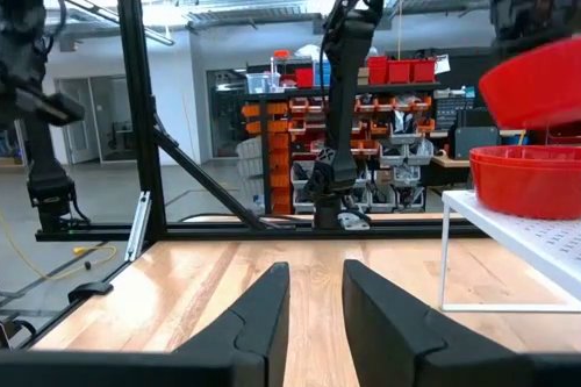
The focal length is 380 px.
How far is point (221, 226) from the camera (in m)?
0.816
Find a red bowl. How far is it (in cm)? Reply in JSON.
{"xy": [528, 192], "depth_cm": 31.6}
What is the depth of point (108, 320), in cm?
48.2
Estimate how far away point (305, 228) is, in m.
0.783
